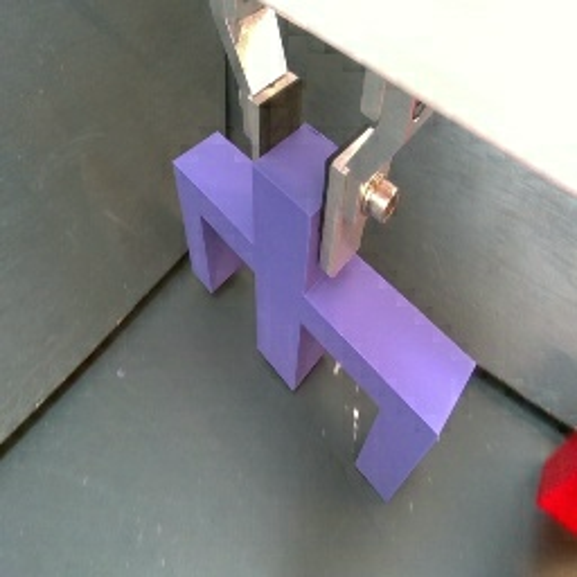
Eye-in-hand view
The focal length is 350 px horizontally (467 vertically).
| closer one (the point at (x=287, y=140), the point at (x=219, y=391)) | the point at (x=287, y=140) |
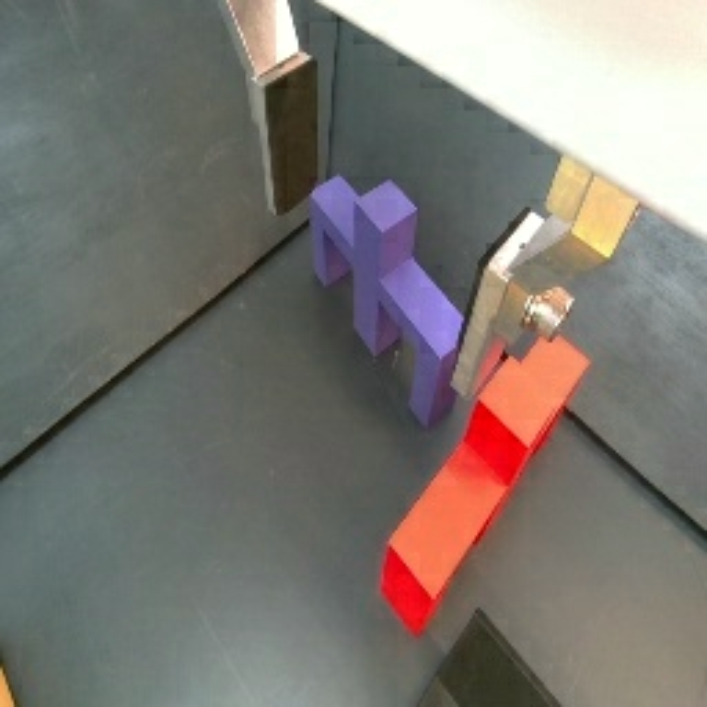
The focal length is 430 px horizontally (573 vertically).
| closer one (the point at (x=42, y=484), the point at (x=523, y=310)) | the point at (x=523, y=310) |
